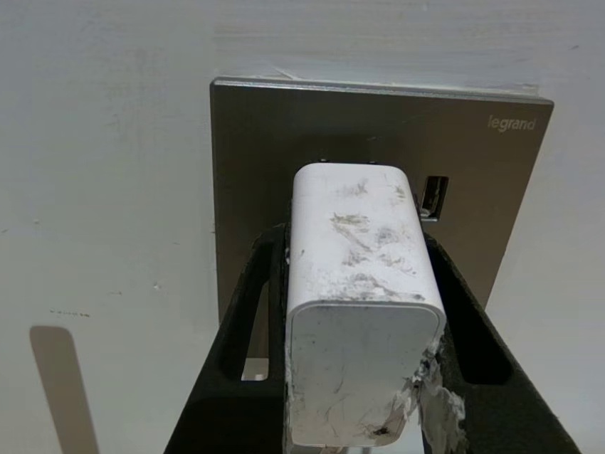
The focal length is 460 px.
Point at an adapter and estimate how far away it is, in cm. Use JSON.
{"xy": [363, 299], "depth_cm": 9.0}
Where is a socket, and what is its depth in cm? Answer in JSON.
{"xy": [490, 186], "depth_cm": 13.3}
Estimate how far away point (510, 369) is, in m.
0.08
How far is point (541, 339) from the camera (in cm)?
17.9
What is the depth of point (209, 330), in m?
0.17
